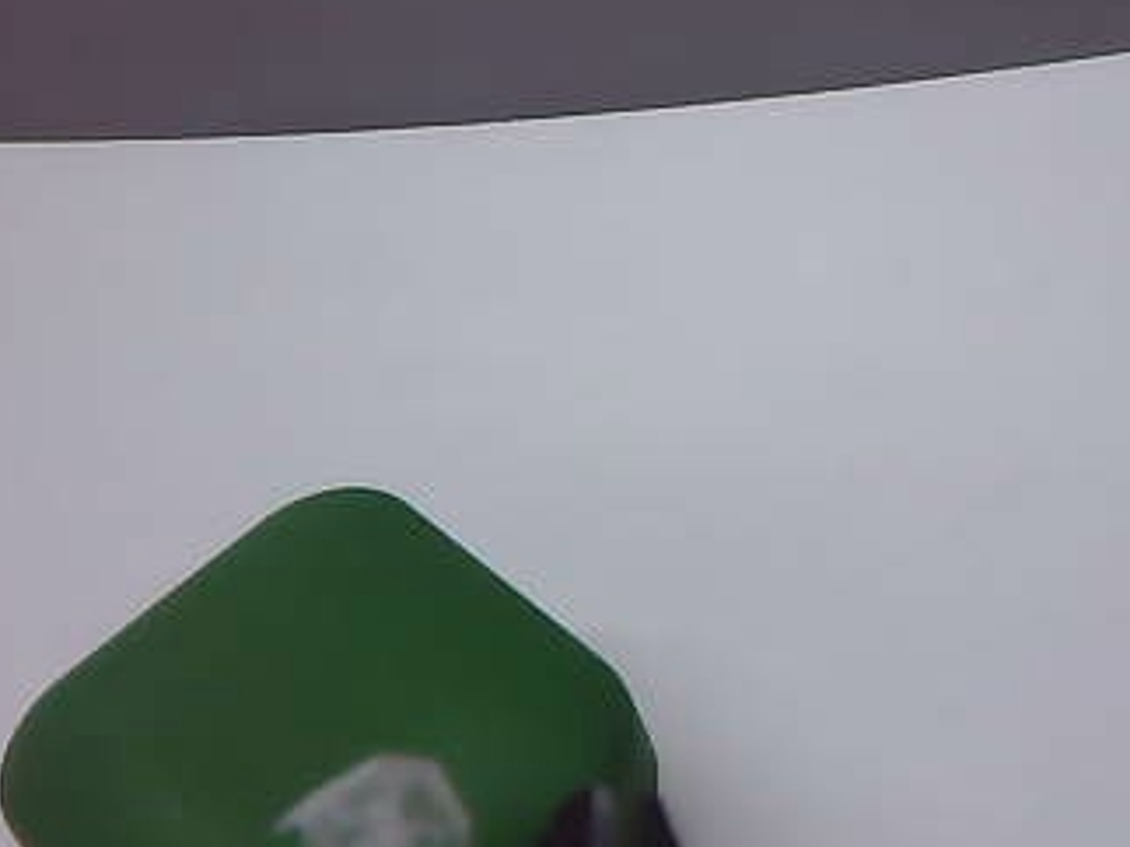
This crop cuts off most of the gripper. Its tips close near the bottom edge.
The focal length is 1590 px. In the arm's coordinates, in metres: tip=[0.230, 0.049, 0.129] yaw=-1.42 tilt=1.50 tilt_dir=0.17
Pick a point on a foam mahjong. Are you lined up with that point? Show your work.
Foam mahjong: pixel (271, 747)
Going straight down, the gripper lands: below the image
Error right in the image ≈ -0.100 m
Error up in the image ≈ 0.103 m
Image right, in the arm's axes = (cos(yaw), sin(yaw)) = (cos(-1.42), sin(-1.42)) = (0.150, -0.989)
Image up, in the arm's axes = (-sin(yaw), cos(yaw)) = (0.989, 0.150)
Move = error right × image right + error up × image up = -0.100 × (0.150, -0.989) + 0.103 × (0.989, 0.150) = (0.087, 0.114) m
Target = tip + move = (0.230, 0.049) + (0.087, 0.114) = (0.317, 0.163) m
Length of the move = √(0.087² + 0.114²) = 0.143 m
Lined up (within 0.02 m)? 0.143 ≥ 0.02, so no
